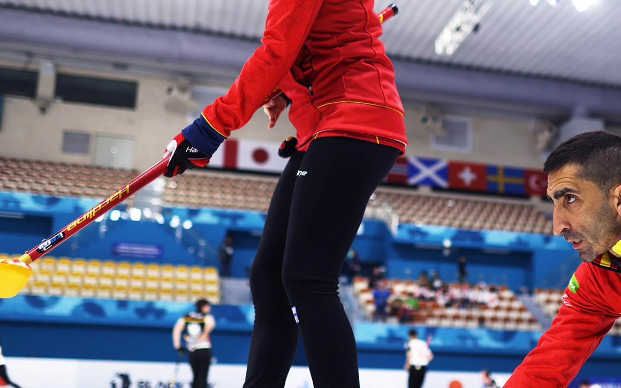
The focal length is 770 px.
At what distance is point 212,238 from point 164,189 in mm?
1249

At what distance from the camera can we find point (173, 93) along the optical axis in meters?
16.0

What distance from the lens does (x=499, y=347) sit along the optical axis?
12.1m

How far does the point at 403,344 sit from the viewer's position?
38.9ft

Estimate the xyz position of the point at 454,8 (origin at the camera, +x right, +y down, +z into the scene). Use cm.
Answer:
(236, -304, 1250)

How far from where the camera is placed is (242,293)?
13.0 metres

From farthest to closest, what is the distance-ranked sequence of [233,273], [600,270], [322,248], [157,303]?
[233,273]
[157,303]
[322,248]
[600,270]

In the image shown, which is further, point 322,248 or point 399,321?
point 399,321

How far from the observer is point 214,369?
11.3 meters

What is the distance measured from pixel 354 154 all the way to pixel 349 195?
96 millimetres

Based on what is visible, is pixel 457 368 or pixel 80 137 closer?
pixel 457 368

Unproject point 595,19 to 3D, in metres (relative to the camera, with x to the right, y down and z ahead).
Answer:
(4.70, -2.90, 12.25)

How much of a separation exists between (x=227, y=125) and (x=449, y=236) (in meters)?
12.7

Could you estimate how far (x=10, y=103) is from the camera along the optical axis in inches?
619

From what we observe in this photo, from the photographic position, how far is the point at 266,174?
52.2 ft

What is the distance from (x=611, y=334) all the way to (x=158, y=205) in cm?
807

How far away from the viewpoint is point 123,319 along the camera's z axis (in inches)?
456

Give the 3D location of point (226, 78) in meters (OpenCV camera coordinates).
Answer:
(-1.63, -2.33, 16.21)

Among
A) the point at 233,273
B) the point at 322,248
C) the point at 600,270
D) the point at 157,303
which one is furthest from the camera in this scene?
the point at 233,273

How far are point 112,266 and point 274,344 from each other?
1128 cm

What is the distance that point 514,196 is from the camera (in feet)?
53.9

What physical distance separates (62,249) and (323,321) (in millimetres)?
11561

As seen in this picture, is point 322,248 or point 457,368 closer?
point 322,248
